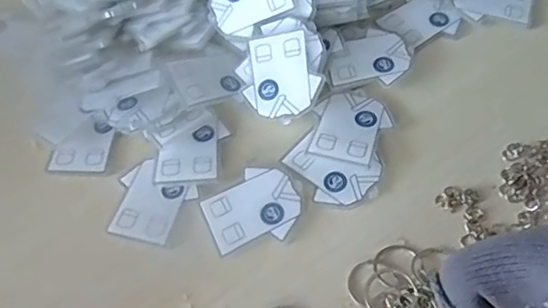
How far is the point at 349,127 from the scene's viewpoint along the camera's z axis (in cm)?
31.4

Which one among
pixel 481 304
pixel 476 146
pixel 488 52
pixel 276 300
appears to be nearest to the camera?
pixel 481 304

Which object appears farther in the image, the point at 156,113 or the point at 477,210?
the point at 156,113

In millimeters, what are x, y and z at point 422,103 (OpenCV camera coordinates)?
(86, -30, 321)

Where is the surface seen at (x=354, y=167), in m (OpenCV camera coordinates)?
(0.044, 0.007, 0.301)

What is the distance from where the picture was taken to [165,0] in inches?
14.73

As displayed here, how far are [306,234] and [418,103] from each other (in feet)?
0.337

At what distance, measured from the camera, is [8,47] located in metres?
0.381

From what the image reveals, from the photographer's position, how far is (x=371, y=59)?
335 mm

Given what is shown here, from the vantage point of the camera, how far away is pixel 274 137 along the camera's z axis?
323 mm

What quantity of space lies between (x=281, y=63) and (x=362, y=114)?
56 mm

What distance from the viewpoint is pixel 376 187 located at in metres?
0.297

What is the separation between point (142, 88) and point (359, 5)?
14.2 cm

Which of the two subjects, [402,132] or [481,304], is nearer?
[481,304]

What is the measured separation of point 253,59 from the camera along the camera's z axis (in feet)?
1.088

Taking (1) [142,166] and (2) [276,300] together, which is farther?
(1) [142,166]

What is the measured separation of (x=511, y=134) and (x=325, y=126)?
4.08 inches

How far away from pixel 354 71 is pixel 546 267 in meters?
0.208

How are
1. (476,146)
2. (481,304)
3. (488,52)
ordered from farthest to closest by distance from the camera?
(488,52) → (476,146) → (481,304)

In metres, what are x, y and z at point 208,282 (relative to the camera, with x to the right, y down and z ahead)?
(-0.033, 0.064, 0.283)

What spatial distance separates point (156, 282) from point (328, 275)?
87mm

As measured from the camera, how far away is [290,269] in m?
0.280

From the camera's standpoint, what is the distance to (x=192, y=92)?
0.323 meters
